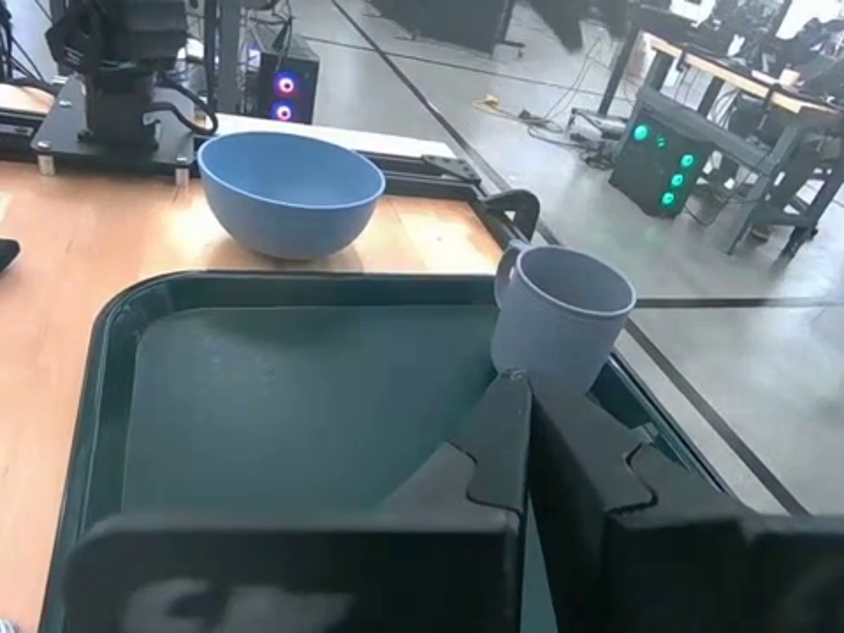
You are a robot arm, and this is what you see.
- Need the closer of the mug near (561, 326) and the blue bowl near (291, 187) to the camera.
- The mug sits closer.
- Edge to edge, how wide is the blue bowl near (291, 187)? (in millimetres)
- The blue bowl near (291, 187): about 128 millimetres.
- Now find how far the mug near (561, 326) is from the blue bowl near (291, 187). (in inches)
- Around 11.9 inches.
